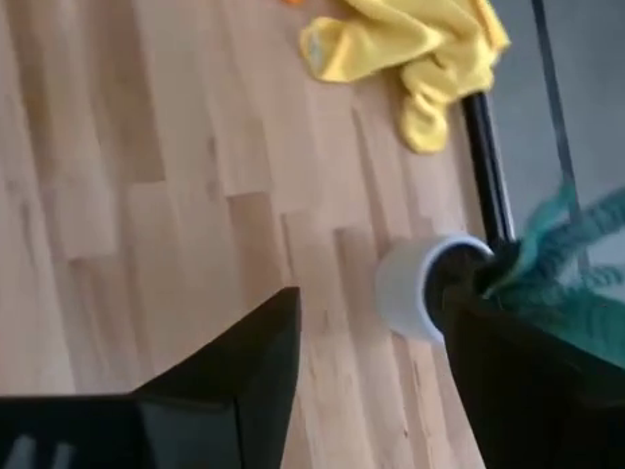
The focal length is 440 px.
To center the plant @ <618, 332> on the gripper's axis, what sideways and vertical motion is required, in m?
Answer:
Move the gripper 0.188 meters right and 0.119 meters down.
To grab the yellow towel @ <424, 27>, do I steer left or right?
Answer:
My answer: right.
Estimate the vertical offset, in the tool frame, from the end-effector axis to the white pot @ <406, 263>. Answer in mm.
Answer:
Move the gripper 108 millimeters down.
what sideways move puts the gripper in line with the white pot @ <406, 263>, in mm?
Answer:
About 51 millimeters right.
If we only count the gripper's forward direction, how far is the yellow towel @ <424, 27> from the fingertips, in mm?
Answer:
The yellow towel @ <424, 27> is 346 millimeters ahead.
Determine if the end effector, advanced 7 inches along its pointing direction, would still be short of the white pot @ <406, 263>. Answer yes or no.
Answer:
Yes.
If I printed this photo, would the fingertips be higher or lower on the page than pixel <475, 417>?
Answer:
The fingertips are higher in the photo.
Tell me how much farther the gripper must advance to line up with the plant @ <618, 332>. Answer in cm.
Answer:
It's 16.4 centimeters.
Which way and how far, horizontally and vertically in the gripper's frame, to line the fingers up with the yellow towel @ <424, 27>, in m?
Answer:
Move 0.071 meters right and 0.089 meters up.
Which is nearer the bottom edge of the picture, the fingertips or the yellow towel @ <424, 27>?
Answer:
The fingertips are closer to the bottom edge than the yellow towel @ <424, 27>.
